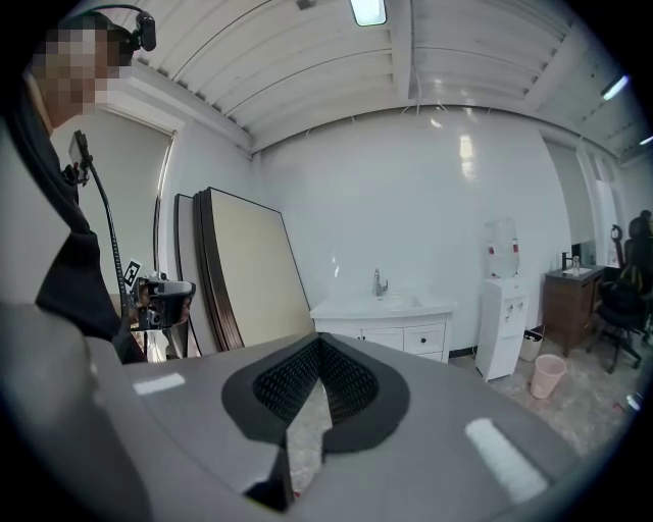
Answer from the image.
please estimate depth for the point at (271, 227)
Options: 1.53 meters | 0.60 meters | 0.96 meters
1.53 meters
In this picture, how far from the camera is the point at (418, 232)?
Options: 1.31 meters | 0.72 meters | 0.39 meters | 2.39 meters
1.31 meters
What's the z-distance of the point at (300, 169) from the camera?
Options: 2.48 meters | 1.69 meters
1.69 meters
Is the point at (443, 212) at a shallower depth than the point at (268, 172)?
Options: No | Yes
Yes
